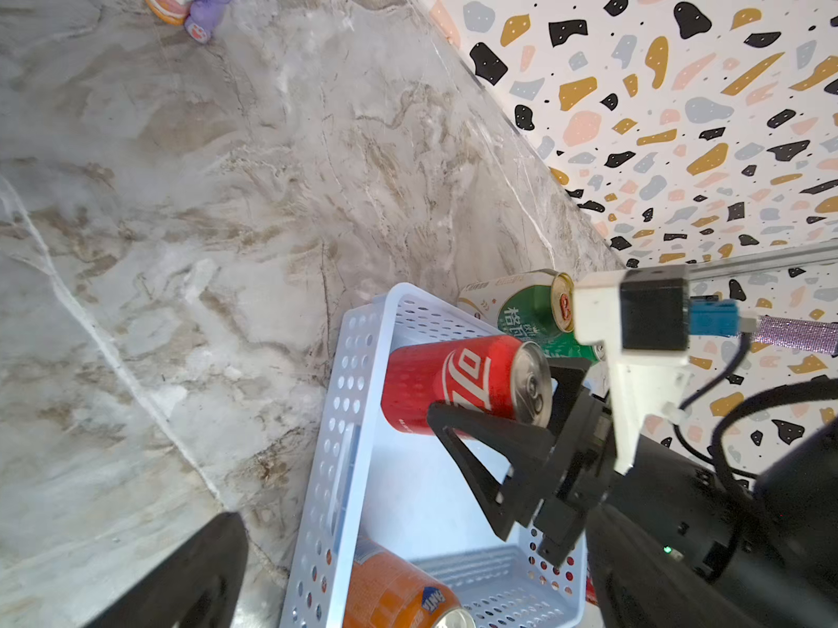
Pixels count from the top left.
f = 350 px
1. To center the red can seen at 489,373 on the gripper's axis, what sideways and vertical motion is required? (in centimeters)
4.3 cm right; 2.8 cm down.
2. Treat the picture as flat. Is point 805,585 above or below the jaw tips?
Below.
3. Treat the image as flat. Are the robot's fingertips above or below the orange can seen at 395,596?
Above.
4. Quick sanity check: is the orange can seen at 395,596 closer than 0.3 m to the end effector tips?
Yes.
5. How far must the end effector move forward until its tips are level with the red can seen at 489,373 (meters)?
0.110 m.
